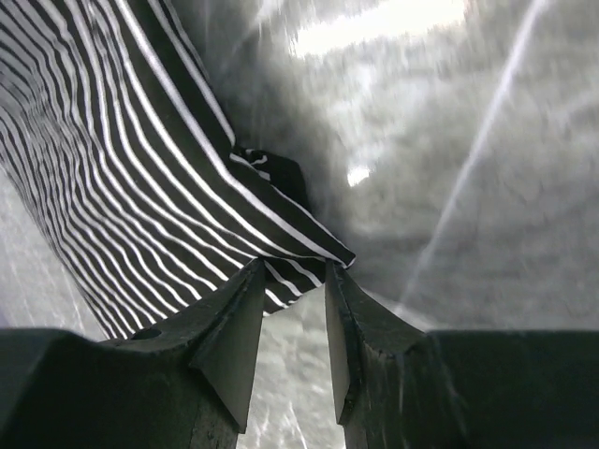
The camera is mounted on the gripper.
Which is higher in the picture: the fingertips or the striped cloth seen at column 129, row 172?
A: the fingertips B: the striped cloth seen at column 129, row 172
B
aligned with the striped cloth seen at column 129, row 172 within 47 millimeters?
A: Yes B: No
B
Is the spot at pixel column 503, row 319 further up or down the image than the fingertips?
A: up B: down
B
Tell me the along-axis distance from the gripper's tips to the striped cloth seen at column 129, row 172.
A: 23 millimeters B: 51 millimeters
B
